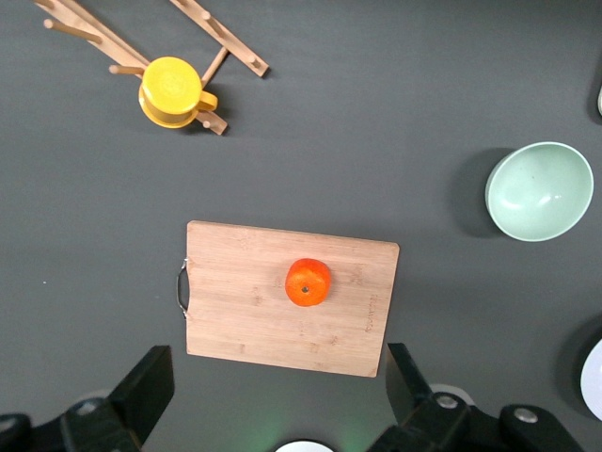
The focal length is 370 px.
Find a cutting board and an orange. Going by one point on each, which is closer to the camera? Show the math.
Cutting board: at (243, 317), depth ≈ 60.7 cm
Orange: at (308, 278), depth ≈ 52.2 cm
Compare the depths: 52.2 < 60.7
Closer: orange
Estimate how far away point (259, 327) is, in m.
0.609
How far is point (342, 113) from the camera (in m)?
0.523
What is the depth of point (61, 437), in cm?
9.9
